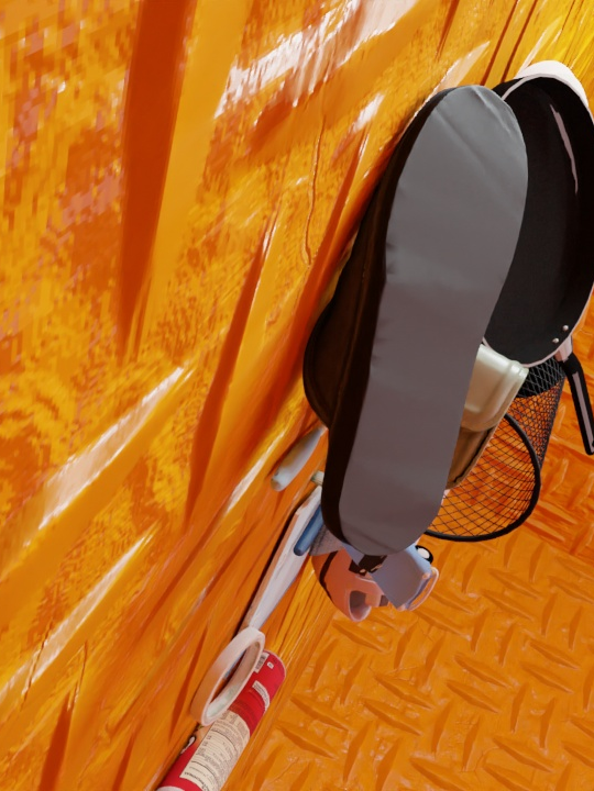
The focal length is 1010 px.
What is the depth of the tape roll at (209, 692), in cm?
88.8
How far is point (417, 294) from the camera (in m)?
0.536
